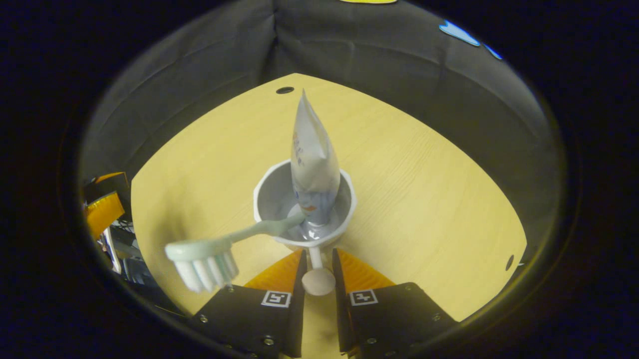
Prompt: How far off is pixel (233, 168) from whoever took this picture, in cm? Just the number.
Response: 25.0

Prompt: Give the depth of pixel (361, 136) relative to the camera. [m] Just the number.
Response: 0.266

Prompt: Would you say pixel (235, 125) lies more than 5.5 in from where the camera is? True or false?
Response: True

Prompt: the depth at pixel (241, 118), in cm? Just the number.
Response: 32.2

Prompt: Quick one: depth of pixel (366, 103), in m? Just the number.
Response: 0.323

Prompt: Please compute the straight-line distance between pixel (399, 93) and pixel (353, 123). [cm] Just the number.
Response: 27.4

